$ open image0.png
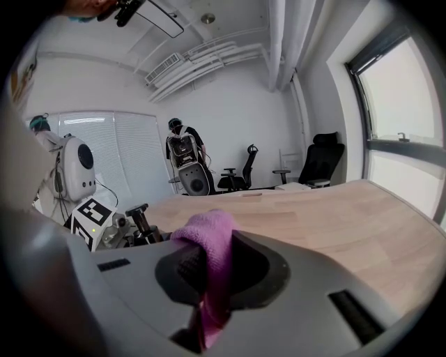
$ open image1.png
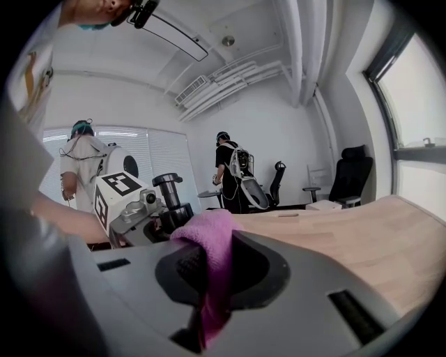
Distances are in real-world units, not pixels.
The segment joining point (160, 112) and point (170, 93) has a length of 71 centimeters.
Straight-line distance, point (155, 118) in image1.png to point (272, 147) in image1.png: 269 centimeters.
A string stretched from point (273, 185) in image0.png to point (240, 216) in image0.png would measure 190 centimeters.
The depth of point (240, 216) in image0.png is 37 centimeters.
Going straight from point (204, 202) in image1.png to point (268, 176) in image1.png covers 186 centimeters.
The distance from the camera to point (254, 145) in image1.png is 211 centimeters.
